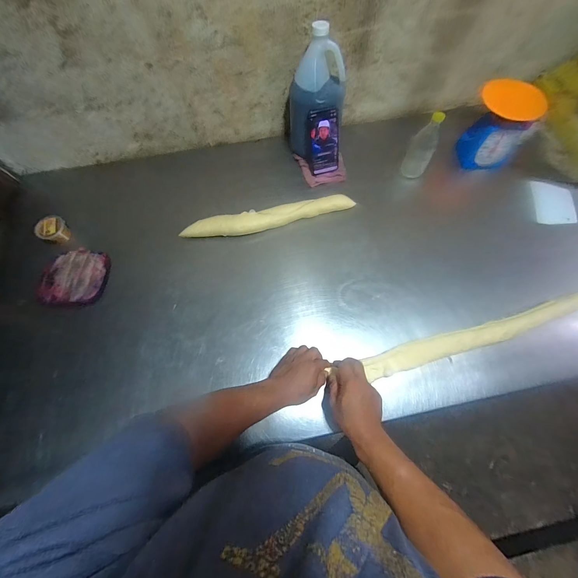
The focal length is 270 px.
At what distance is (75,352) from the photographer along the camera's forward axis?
0.641 meters

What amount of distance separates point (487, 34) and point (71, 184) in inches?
48.80

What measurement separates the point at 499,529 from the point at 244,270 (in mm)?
1509

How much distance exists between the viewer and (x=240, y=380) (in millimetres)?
589

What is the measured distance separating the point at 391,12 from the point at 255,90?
0.375m

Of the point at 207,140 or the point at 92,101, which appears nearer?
the point at 92,101

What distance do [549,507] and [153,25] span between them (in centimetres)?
212.1

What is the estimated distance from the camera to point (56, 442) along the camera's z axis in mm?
547

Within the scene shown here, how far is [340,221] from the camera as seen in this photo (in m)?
0.761

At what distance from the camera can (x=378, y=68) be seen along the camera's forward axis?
0.761m

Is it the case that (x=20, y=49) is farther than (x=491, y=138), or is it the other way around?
(x=491, y=138)

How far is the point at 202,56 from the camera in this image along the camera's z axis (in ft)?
2.120

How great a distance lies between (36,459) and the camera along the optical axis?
1.743 ft

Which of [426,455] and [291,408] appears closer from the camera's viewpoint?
[291,408]

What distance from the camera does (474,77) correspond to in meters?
0.837

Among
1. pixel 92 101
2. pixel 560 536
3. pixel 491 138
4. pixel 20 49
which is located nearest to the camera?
pixel 20 49

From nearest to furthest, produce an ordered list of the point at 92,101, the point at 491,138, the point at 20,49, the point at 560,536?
the point at 20,49, the point at 92,101, the point at 491,138, the point at 560,536

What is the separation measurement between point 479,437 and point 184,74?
1.756 m

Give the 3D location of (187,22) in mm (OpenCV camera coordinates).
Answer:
(-221, -583, 585)

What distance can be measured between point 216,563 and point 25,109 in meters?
0.994

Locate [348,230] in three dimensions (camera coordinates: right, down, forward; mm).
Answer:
(167, -164, 746)

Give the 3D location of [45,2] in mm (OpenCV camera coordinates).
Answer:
(-470, -554, 516)

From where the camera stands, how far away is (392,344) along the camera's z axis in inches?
24.43
